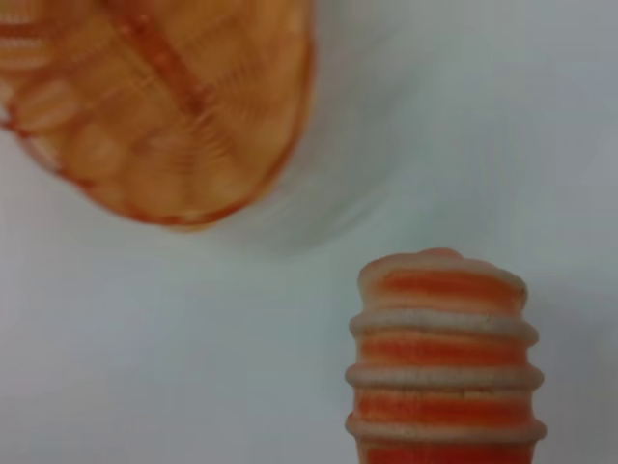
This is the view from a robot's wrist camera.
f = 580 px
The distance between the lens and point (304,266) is 10.6 inches.
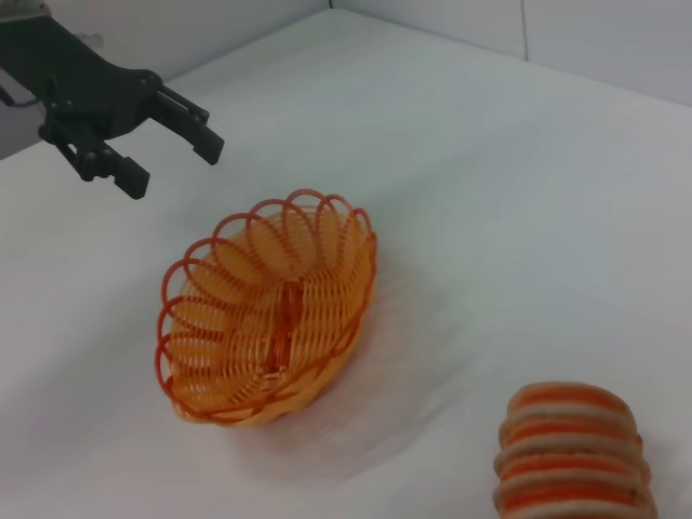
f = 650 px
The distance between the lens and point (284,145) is 24.7 inches.
